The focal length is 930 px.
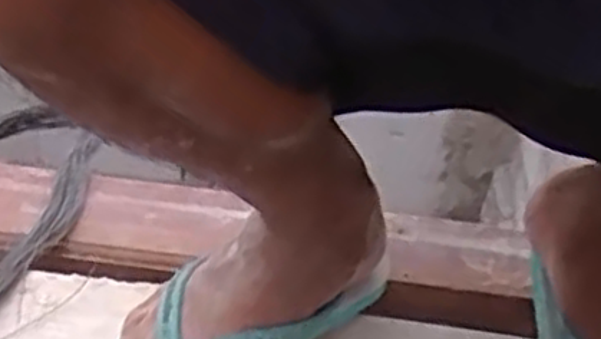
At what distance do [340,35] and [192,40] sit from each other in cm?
7.8

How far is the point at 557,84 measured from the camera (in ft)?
1.63

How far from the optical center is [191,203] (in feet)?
2.55

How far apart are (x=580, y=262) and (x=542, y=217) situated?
2.24 inches

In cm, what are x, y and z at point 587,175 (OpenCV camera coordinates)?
(19.0, 0.5, 62.1)

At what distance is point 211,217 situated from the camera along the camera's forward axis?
0.74 m

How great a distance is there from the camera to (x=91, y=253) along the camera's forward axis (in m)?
0.69

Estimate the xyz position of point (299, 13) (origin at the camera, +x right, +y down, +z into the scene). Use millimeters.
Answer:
(-1, -56, 342)

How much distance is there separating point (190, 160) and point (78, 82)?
0.10 metres

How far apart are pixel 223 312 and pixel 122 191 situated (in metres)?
0.26

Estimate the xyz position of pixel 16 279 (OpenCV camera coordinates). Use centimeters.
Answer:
(-19.8, 7.6, 63.4)

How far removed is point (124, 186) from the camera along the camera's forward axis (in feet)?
2.56

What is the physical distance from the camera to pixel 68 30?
0.968 ft

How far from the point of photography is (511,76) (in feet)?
1.65

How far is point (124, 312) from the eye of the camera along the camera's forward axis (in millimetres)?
637

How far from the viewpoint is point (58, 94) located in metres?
0.34

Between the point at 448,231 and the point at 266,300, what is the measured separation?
0.27 m

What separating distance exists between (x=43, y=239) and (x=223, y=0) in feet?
1.37
